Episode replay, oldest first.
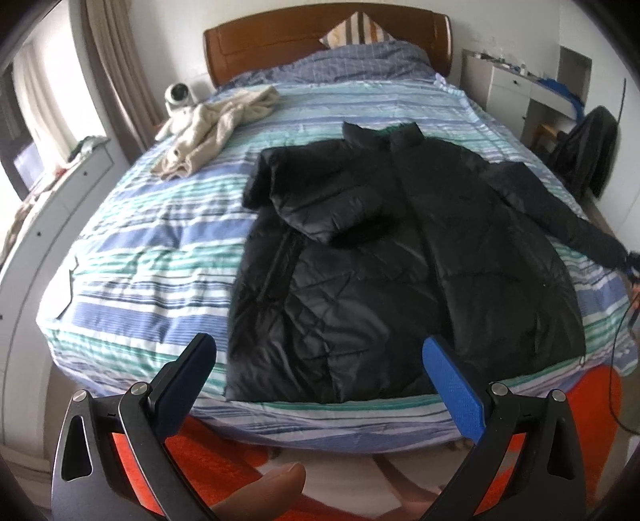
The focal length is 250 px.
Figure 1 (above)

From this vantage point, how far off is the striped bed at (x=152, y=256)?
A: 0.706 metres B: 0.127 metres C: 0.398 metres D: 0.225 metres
C
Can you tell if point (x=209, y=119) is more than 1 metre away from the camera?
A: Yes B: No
B
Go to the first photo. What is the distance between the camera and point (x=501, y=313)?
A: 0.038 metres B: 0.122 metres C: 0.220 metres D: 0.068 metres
C
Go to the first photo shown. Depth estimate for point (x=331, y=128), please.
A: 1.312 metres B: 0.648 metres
B
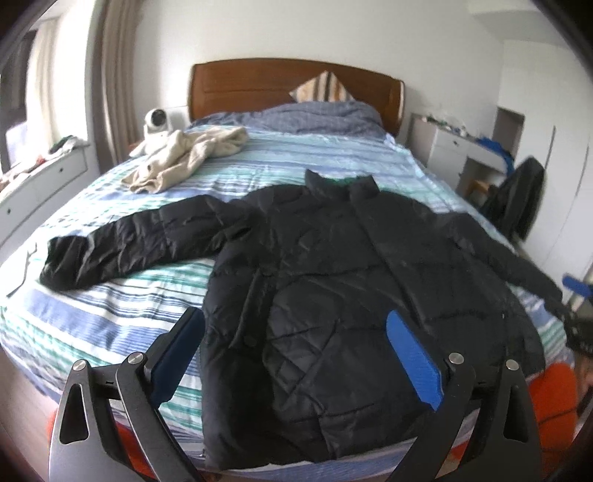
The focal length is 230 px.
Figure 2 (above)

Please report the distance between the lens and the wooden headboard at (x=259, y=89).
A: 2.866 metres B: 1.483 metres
B
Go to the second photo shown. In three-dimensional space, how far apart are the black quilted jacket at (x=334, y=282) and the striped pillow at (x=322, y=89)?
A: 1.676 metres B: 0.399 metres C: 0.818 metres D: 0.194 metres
A
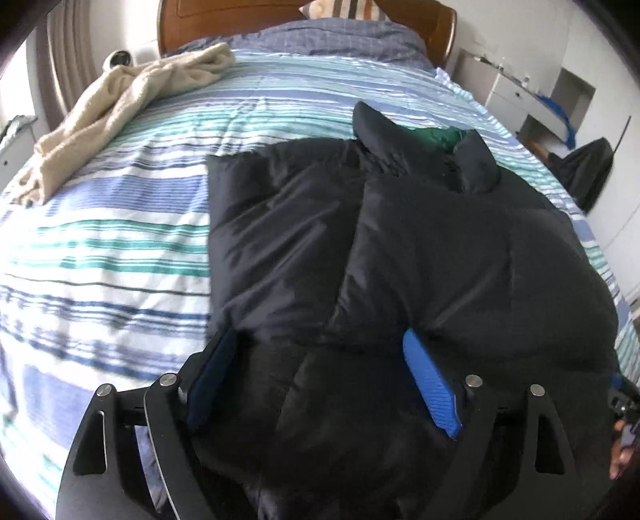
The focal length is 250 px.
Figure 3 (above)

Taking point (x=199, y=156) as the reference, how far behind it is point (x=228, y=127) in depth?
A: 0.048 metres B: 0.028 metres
A
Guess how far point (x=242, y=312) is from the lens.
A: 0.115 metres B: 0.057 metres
A
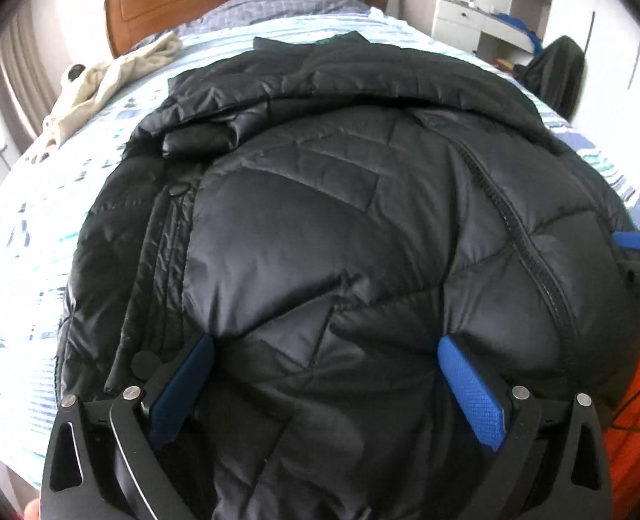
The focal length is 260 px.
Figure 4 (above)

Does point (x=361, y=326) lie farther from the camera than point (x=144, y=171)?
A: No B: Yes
A
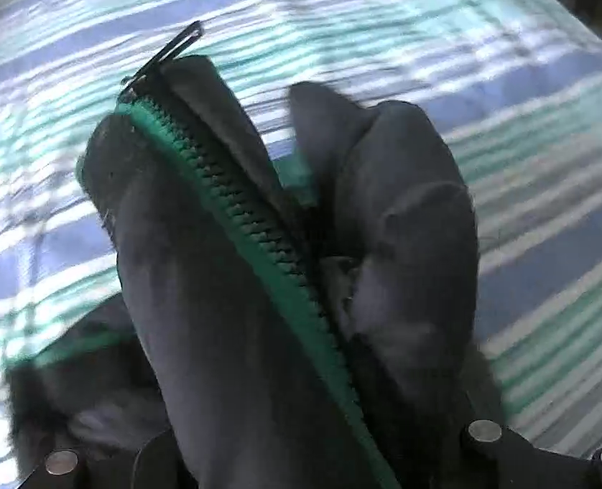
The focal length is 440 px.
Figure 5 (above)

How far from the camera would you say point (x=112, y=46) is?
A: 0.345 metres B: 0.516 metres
B
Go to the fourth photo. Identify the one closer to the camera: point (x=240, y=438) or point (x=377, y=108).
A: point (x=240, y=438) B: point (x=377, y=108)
A
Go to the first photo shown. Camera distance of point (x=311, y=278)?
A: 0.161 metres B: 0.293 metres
B
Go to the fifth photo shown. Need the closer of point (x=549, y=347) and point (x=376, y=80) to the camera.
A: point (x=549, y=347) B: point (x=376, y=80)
A
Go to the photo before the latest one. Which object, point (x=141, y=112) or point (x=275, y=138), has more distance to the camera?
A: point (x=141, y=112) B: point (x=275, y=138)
A
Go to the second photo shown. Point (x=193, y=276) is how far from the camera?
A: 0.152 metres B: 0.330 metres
B
